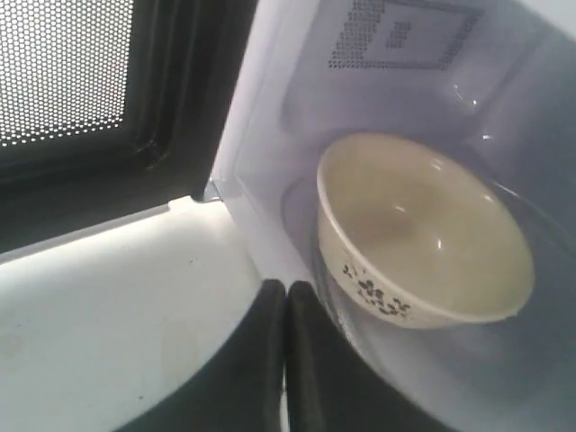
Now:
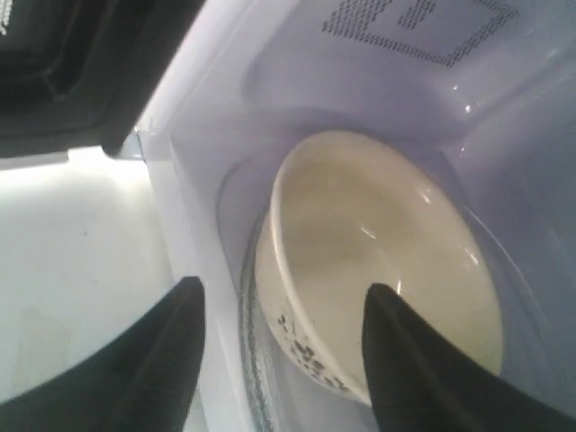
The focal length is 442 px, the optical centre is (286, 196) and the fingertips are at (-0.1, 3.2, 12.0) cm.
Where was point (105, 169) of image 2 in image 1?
[195, 213]
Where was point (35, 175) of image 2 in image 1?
[149, 224]
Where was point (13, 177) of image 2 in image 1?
[135, 227]
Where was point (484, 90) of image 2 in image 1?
[479, 82]
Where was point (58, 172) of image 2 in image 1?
[163, 220]
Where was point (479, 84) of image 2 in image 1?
[473, 78]
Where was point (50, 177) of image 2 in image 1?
[158, 225]
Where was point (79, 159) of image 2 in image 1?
[176, 208]
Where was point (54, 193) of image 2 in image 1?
[164, 234]
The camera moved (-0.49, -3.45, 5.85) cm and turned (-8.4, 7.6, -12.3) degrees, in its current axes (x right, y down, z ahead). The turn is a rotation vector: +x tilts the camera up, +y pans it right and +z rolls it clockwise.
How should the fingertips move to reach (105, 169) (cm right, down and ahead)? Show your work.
Match in image 1: (195, 213)
Lens distortion: small
Without the rotation = (195, 213) rotated by (8.4, -7.6, 12.3) degrees = (137, 121)
Parallax in y = 121 - 169 = -48 px
Pixels from centre = 121 - 196 = -75 px
Depth = (focal length · move down - pixels from centre · move ahead) / parallax = (442 · (-3.45) - (-75) · 5.85) / (-48) = (-1524.9 - (-438.75)) / (-48) = -1086.15 / (-48) = 22.6 cm
Right of the camera = (x - centre x) · depth / focal length = (105 - 286) · 22.6 / 442 = -9.3 cm
Down from the camera = (y - centre y) · depth / focal length = (169 - 196) · 22.6 / 442 = -1.4 cm
From the fingertips = (right, down, depth) - fingertips = (-9.3, -1.4, 22.6) - (-0.1, 3.2, 12.0) = (-9.2, -4.6, 10.6) cm
Between the fingers? no
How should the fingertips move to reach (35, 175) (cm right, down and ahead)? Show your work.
Match in image 1: (149, 224)
Lens distortion: small
Without the rotation = (149, 224) rotated by (8.4, -7.6, 12.3) degrees = (85, 121)
Parallax in y = 121 - 175 = -54 px
Pixels from centre = 121 - 196 = -75 px
Depth = (focal length · move down - pixels from centre · move ahead) / parallax = (442 · (-3.45) - (-75) · 5.85) / (-54) = (-1524.9 - (-438.75)) / (-54) = -1086.15 / (-54) = 20.1 cm
Right of the camera ≈ -11.3 cm
Down from the camera ≈ -0.9 cm
From the fingertips = (right, down, depth) - fingertips = (-11.3, -0.9, 20.1) - (-0.1, 3.2, 12.0) = (-11.2, -4.1, 8.1) cm
Between the fingers? no
